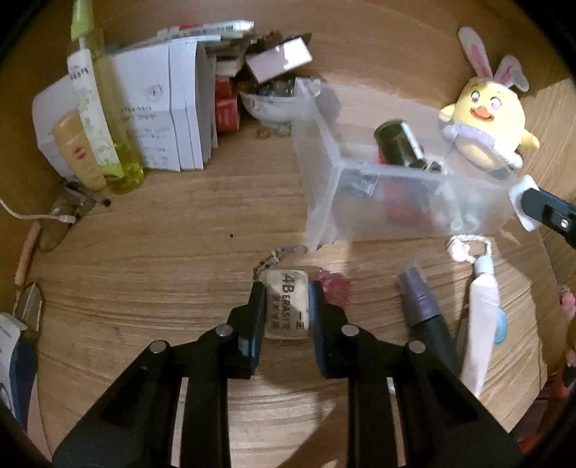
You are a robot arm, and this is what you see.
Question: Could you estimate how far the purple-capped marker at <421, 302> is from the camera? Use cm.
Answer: 12.1 cm, roughly.

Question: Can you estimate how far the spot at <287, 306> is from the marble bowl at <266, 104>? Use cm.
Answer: My estimate is 21.5 cm.

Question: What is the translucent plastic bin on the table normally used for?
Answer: It is normally used for storing and organising small items.

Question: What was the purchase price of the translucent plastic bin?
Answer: The photo cannot show this.

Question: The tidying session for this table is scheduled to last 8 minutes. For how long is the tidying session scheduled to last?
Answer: 8 minutes.

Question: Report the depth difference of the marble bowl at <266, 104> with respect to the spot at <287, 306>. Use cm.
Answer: Roughly 10.6 cm farther from the camera.

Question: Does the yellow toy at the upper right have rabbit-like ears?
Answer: Yes, the yellow toy has rabbit-like ears.

